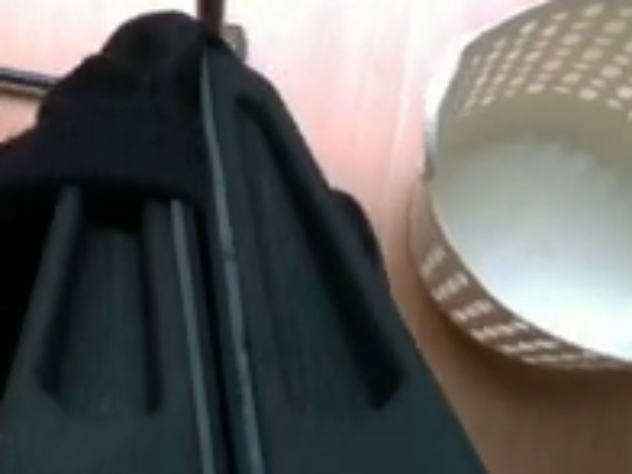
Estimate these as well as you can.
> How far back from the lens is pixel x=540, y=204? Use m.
1.4 m
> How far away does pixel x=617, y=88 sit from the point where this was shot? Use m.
1.3 m
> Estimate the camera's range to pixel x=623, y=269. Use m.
1.4 m
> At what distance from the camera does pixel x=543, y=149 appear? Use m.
1.4 m
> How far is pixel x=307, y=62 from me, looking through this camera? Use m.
1.4 m
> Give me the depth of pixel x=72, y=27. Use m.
1.4 m
